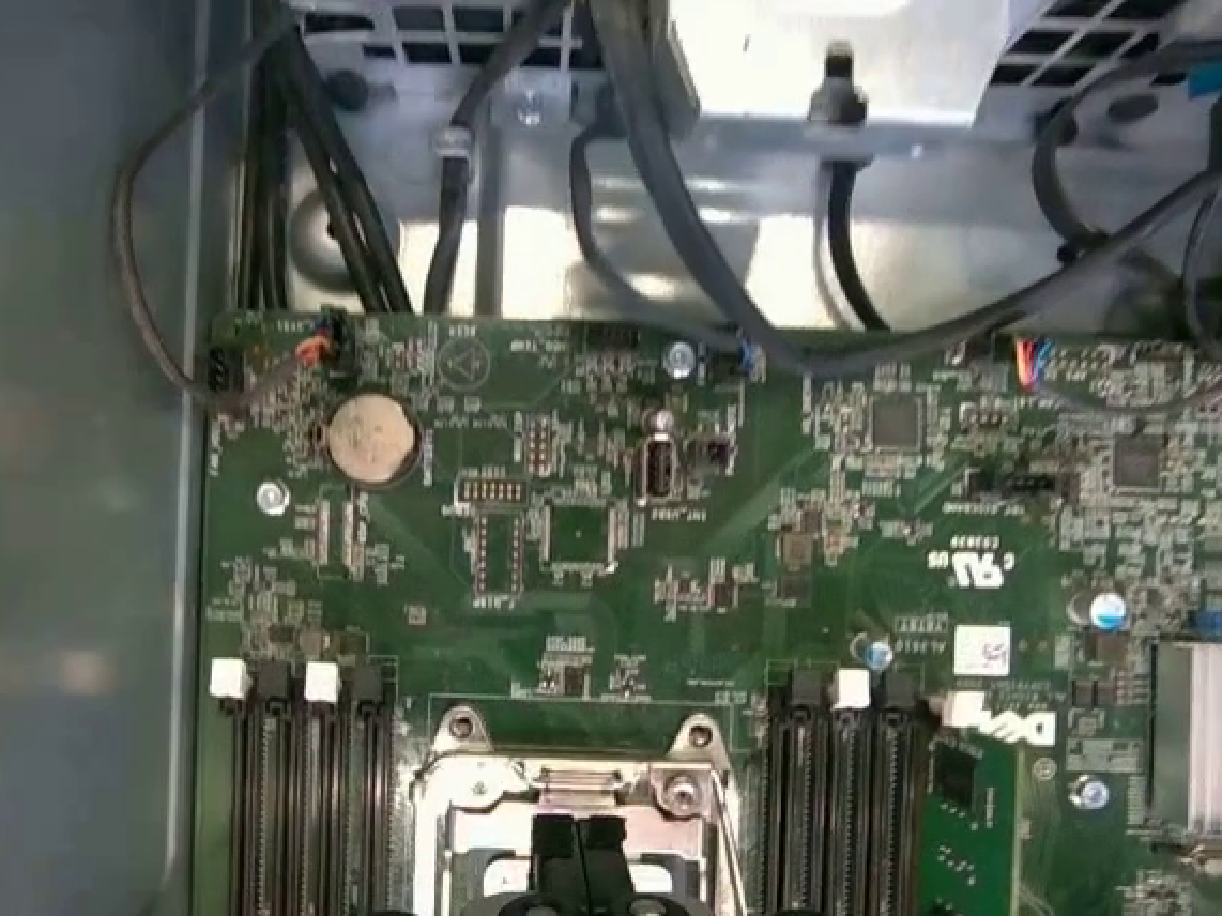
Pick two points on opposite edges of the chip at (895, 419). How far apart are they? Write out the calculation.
True span ≈ 1.3 cm
Endpoints: (895, 394), (895, 448)
Apparent span = 448 - 394 = 54 px
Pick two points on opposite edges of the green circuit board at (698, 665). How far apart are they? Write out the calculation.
True span ≈ 22.4 cm
Endpoints: (202, 647), (1152, 683)
Apparent span = √((1152 - 202)² + (683 - 647)²) = 951 px
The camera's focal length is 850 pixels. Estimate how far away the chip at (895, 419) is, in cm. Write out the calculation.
Distance = focal length · true span / apparent span = 850 · 1.3 / 54 = 20.5 cm
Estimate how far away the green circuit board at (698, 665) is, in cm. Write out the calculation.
Distance = focal length · true span / apparent span = 850 · 22.4 / 951 = 20.0 cm
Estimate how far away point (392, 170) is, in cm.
21.8
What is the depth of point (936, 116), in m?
0.119
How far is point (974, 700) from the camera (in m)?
0.178
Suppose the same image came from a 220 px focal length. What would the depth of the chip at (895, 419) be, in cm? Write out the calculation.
Distance = focal length · true span / apparent span = 220 · 1.3 / 54 = 5.3 cm
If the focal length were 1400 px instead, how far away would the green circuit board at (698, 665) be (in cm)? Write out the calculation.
Distance = focal length · true span / apparent span = 1400 · 22.4 / 951 = 33.0 cm
